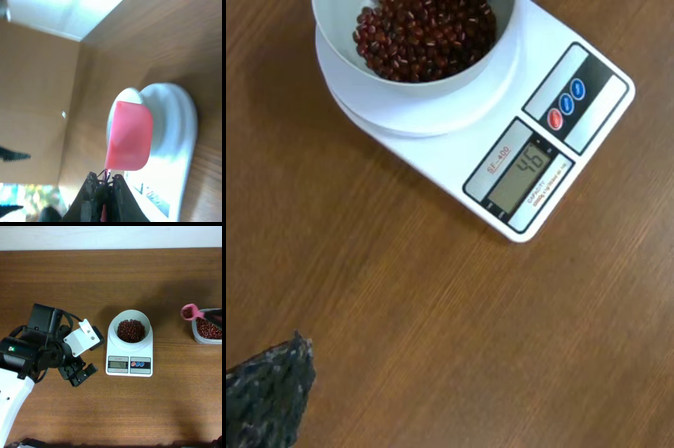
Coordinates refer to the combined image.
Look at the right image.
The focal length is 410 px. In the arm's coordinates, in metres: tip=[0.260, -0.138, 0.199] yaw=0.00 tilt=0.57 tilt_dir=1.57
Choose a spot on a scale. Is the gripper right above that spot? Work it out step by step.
Scale: pixel (539, 137)
Where the gripper would land: (505, 301)
Gap right in the picture ~ 0.023 m
Gap up in the picture ~ 0.121 m
Picture right, in the arm's axes = (cos(yaw), sin(yaw)) = (cos(0.00), sin(0.00)) = (1.000, 0.000)
Picture up, in the arm's axes = (-sin(yaw), cos(yaw)) = (0.000, 1.000)
Move = gap right * picture right + gap up * picture up = 0.023 * (1.000, 0.000) + 0.121 * (0.000, 1.000) = (0.023, 0.121) m
Goal = tip + move = (0.260, -0.138) + (0.023, 0.121) = (0.283, -0.017) m
Length of the move = sqrt(0.023**2 + 0.121**2) = 0.123 m
Lined up (within 0.02 m)? 0.123 >= 0.02, so no
